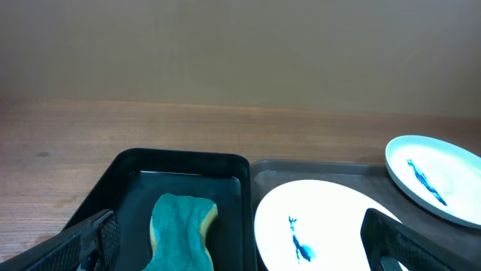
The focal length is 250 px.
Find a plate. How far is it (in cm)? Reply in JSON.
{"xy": [433, 168], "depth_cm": 41.0}
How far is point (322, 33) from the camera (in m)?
0.541
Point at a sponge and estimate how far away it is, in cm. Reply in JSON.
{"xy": [184, 214], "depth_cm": 26.6}
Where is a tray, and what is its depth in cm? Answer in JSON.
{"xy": [147, 173], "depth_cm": 36.3}
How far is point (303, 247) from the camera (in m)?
0.276
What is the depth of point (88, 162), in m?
0.380
